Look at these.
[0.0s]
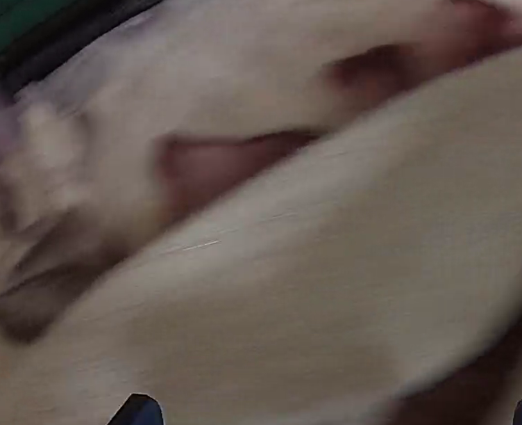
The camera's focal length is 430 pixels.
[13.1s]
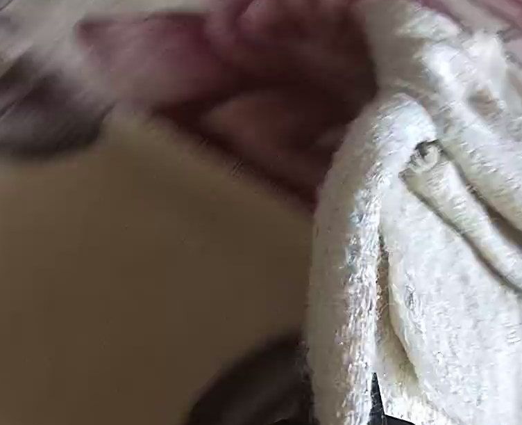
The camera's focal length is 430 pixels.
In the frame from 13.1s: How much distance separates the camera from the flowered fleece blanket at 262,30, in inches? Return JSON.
{"estimate_in": 15.0}
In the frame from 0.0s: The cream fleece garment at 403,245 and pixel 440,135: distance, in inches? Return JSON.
{"estimate_in": 2.6}
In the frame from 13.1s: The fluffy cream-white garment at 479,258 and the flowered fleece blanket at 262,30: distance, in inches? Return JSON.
{"estimate_in": 11.6}
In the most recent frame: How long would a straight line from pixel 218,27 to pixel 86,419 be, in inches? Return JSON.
{"estimate_in": 13.2}
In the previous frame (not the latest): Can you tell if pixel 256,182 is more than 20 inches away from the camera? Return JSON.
{"estimate": false}
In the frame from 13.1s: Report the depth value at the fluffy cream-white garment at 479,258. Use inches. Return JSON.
{"estimate_in": 7.5}
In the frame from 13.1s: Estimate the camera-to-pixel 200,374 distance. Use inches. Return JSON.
{"estimate_in": 9.5}
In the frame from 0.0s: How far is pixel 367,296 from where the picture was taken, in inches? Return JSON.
{"estimate_in": 7.0}
